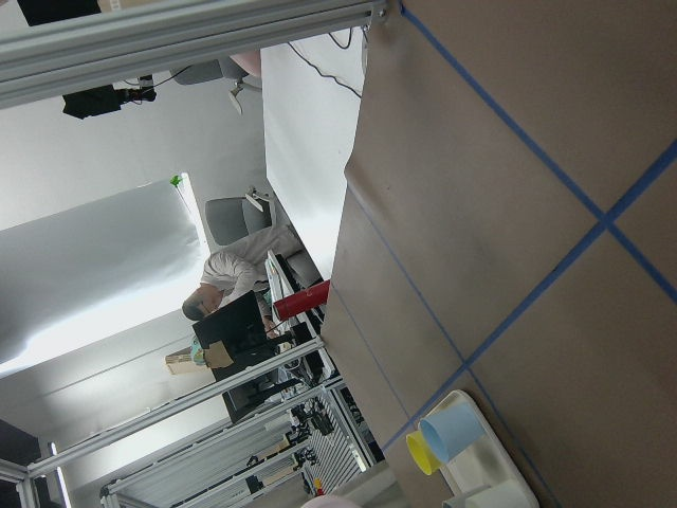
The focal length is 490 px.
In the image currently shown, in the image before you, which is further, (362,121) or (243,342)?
(243,342)

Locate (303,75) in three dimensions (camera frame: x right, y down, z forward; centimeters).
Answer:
(-9.2, -44.1, 122.0)

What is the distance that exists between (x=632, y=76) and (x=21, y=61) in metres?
0.53

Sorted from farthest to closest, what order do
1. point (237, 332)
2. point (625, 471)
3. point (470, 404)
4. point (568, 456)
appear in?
point (237, 332) > point (470, 404) > point (568, 456) > point (625, 471)

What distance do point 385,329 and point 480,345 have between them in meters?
0.35

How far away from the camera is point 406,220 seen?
2.547 feet

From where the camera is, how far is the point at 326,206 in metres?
1.42

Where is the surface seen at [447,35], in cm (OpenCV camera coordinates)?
(11.8, -23.7, 53.5)

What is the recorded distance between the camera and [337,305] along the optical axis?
1308 mm

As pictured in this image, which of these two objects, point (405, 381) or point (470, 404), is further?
point (405, 381)

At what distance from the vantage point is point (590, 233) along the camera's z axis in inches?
17.99

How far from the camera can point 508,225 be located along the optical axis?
1.838ft

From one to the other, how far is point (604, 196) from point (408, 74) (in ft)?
0.99

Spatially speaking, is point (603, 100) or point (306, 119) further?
point (306, 119)

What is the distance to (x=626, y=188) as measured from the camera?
1.332 feet

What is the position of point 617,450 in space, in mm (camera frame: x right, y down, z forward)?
(302, 215, 530)

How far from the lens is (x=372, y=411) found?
137.7cm

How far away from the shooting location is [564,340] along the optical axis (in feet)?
1.79

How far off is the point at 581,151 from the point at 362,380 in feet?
3.42

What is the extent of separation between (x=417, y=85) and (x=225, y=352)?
202.1 centimetres

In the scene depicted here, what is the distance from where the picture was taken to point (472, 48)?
1.668ft

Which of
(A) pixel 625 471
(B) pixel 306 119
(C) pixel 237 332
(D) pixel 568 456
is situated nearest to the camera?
(A) pixel 625 471

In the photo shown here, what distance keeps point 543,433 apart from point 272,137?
50.86 inches
